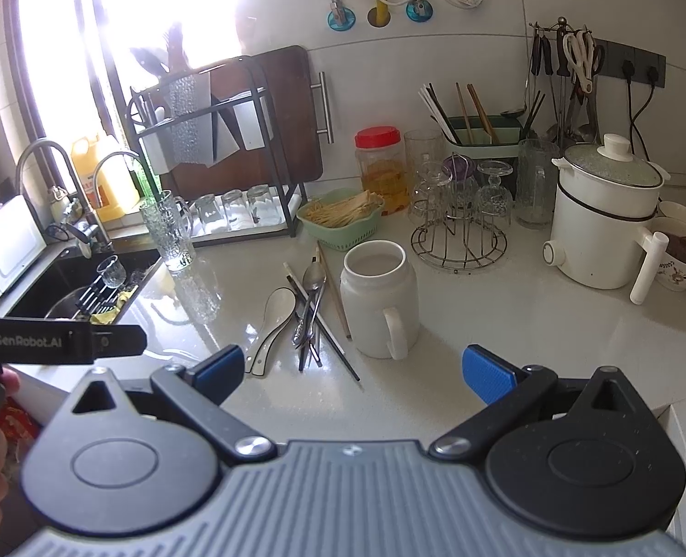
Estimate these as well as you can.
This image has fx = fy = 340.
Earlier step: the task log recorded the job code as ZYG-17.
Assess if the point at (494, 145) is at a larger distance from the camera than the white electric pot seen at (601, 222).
yes
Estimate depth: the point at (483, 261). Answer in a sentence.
Its depth is about 20.4 inches.
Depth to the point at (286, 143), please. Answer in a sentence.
The point at (286, 143) sits about 25.9 inches away.
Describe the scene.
A kitchen counter holds a white ceramic mug, spoons and chopsticks, a green basket, a jar with a red lid and a white pot with a glass lid. A black dish rack with glasses stands near the sink and window on the left. A gripper with blue pads is in the foreground.
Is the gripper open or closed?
It is open.
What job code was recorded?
The recorded job code was ZYG-17.
